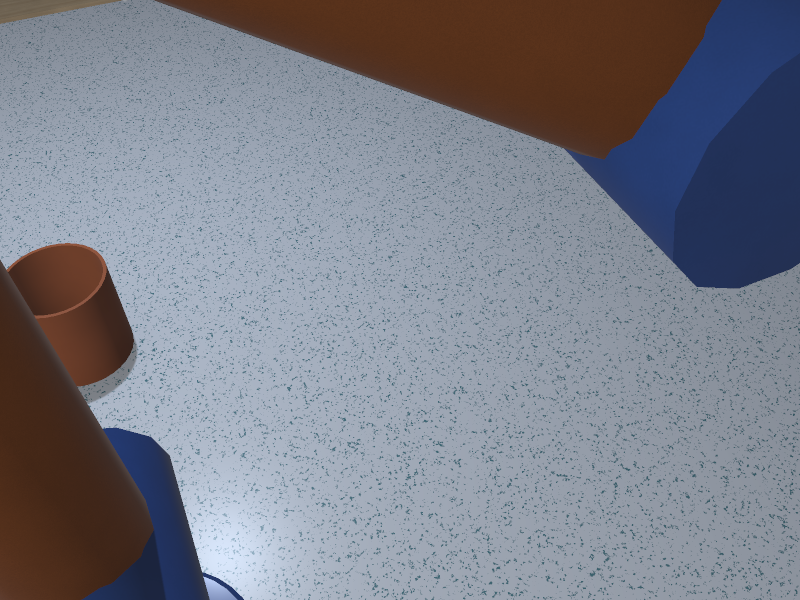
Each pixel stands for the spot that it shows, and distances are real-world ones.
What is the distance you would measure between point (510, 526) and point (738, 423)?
22.4cm

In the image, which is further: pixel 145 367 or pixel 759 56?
pixel 145 367

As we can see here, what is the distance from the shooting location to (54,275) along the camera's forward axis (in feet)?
2.444

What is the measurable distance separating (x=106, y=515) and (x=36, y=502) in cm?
4.6

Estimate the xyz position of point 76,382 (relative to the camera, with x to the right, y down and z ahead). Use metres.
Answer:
(-0.290, 0.074, 0.728)

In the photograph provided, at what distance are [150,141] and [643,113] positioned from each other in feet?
2.768

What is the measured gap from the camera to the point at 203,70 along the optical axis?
43.12 inches

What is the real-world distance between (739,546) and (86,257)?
1.960 ft

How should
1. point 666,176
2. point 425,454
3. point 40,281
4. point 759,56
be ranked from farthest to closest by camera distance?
point 40,281 > point 425,454 > point 666,176 > point 759,56

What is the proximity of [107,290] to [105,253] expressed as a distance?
0.166m

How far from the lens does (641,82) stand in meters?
0.233

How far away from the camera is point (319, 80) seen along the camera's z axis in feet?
3.523

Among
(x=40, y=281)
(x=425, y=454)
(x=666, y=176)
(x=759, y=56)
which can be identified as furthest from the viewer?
(x=40, y=281)

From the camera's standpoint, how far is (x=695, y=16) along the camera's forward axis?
9.07 inches

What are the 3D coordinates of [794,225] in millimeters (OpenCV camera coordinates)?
(134, -25, 275)

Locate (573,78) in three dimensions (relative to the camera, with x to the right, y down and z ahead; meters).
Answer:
(0.049, -0.062, 0.227)

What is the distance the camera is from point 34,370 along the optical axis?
29.5 centimetres

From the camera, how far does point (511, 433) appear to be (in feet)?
2.268

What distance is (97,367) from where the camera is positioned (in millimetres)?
726

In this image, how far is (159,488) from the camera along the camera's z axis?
43.5 cm

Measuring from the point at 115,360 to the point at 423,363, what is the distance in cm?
28.0

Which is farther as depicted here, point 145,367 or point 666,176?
point 145,367
